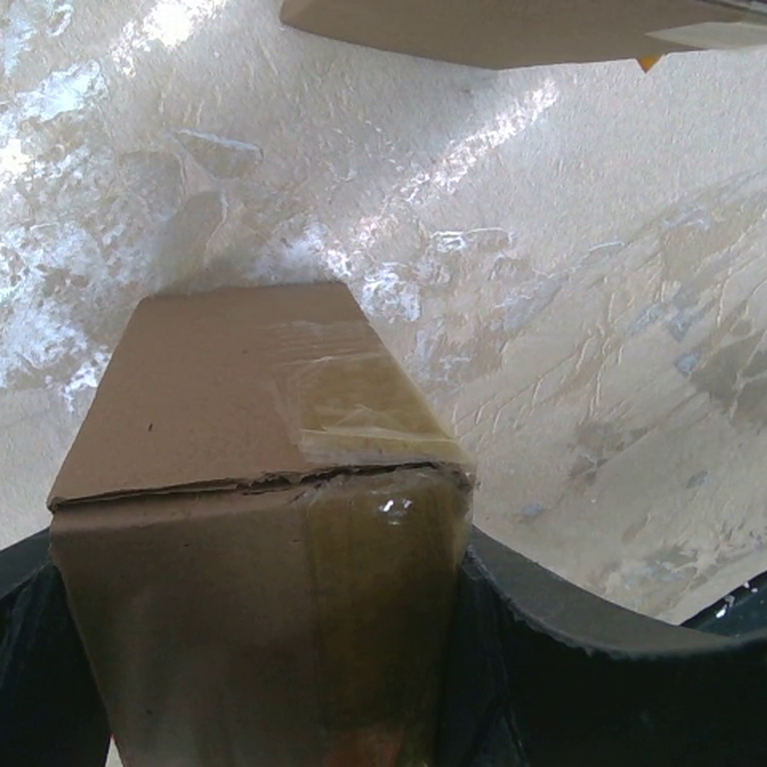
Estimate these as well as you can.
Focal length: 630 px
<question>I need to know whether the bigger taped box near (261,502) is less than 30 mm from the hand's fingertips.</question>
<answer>No</answer>
